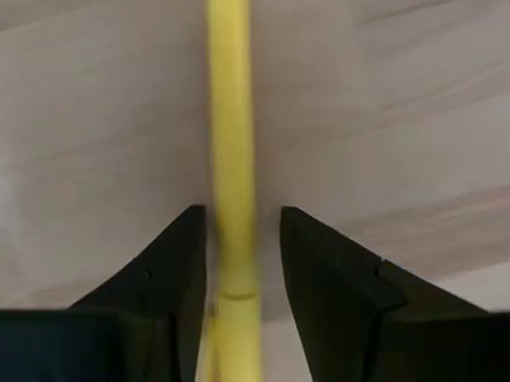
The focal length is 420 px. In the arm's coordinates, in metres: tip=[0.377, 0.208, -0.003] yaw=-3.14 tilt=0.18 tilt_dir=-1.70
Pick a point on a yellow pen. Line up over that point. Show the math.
Yellow pen: pixel (228, 110)
Where the gripper would land: (240, 221)
Offset right in the image ~ -0.004 m
Offset up in the image ~ 0.030 m
Image right, in the arm's axes = (cos(yaw), sin(yaw)) = (cos(-3.14), sin(-3.14)) = (-1.000, -0.002)
Image up, in the arm's axes = (-sin(yaw), cos(yaw)) = (0.002, -1.000)
Move = offset right * image right + offset up * image up = -0.004 * (-1.000, -0.002) + 0.030 * (0.002, -1.000) = (0.004, -0.030) m
Target = tip + move = (0.377, 0.208) + (0.004, -0.030) = (0.381, 0.178) m
Distance to move = sqrt(0.004**2 + (-0.030)**2) = 0.030 m
Already lined up (within 0.02 m)? 0.030 >= 0.02, so no
